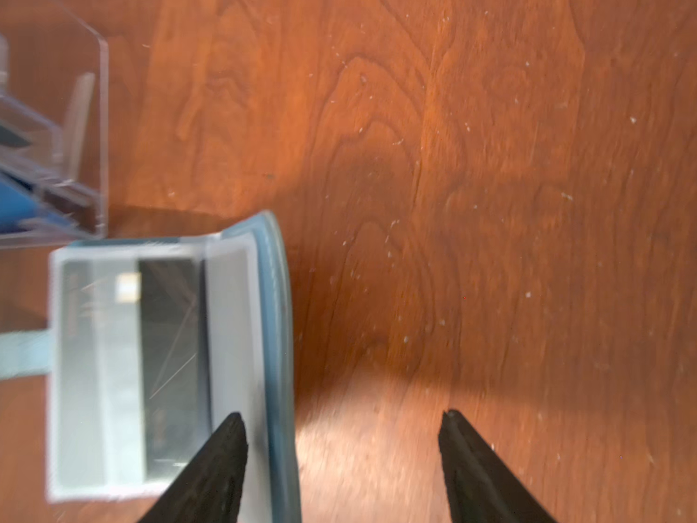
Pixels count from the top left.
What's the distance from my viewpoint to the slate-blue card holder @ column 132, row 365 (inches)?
I'd estimate 5.0 inches.
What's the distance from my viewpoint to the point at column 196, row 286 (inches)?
I'd estimate 5.2 inches.
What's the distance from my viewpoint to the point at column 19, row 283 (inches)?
I'd estimate 6.7 inches.
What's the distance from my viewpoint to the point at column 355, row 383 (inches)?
I'd estimate 5.7 inches.
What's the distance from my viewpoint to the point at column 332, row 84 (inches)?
I'd estimate 5.9 inches.
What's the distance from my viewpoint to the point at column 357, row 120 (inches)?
I'd estimate 5.8 inches.
